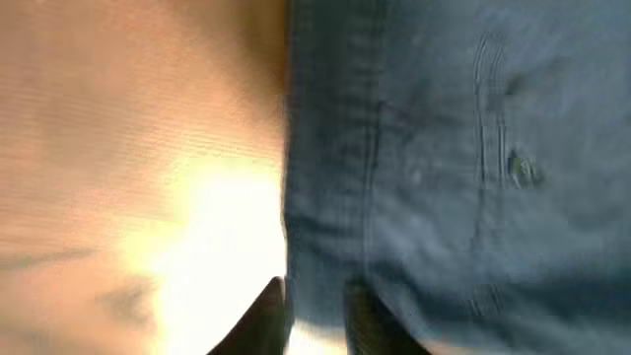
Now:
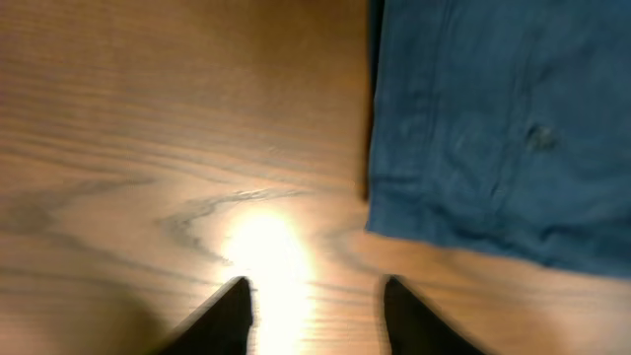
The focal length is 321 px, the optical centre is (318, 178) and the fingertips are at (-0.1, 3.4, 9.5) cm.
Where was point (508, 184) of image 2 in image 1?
[493, 236]
